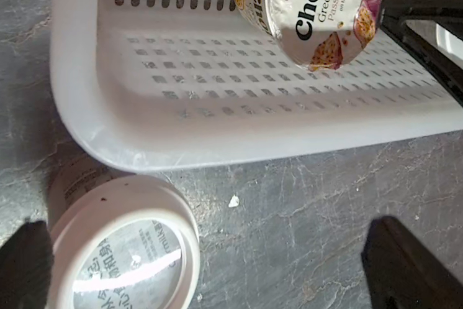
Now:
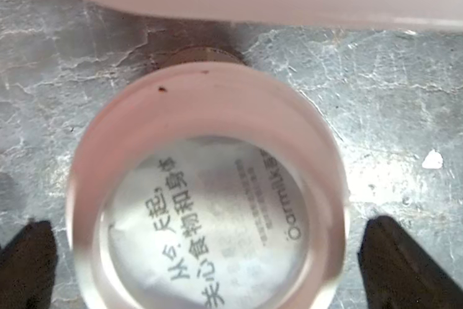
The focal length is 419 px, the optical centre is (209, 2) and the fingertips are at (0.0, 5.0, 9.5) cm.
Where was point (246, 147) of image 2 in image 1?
[146, 221]
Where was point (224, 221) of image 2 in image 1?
[133, 267]
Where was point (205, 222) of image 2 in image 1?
[122, 271]
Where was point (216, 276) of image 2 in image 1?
[130, 301]
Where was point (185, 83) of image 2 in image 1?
[116, 193]
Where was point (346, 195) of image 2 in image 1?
[195, 237]
